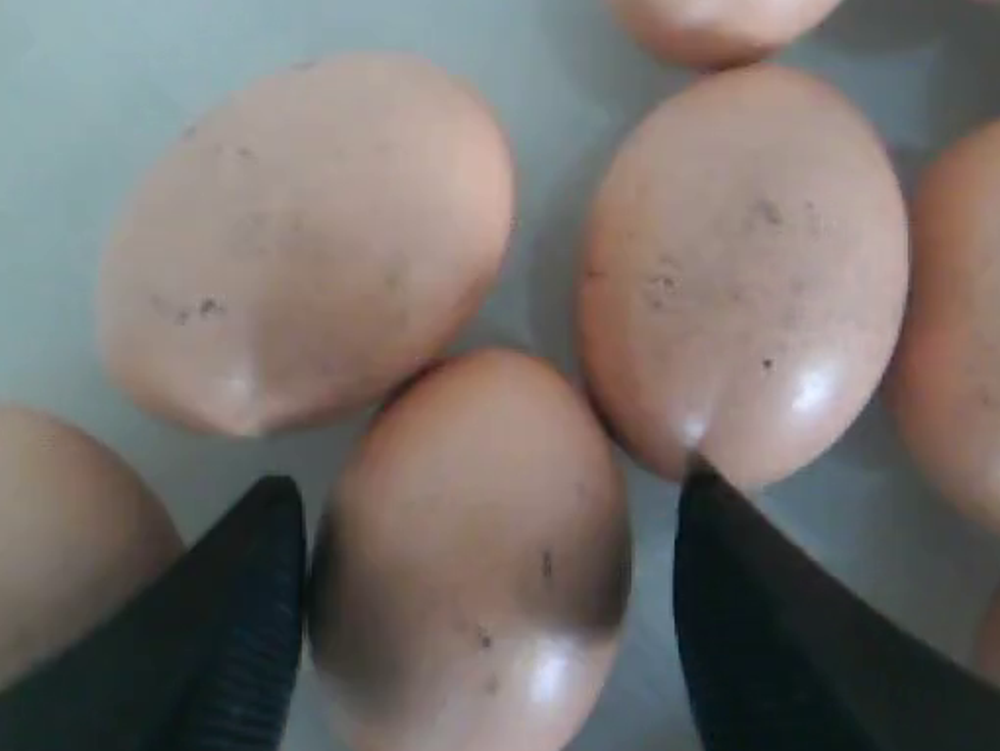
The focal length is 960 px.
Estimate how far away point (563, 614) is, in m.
0.10
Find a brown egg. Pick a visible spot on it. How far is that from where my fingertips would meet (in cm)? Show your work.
Where the fingertips would meet: pixel (502, 542), depth ~ 12.0 cm
Brown egg: pixel (310, 246), depth ~ 10.8 cm
Forward = object depth - fingertip depth = 10.8 - 12.0 = -1.2 cm
Right of the fingertips ~ -2.1 cm
Down from the fingertips ~ -3.6 cm
Total distance = sqrt(forward**2 + right**2 + down**2) = sqrt((-1.2)**2 + (-2.1)**2 + (-3.6)**2) = 4.3 cm
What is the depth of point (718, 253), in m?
0.11
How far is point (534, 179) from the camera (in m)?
0.15
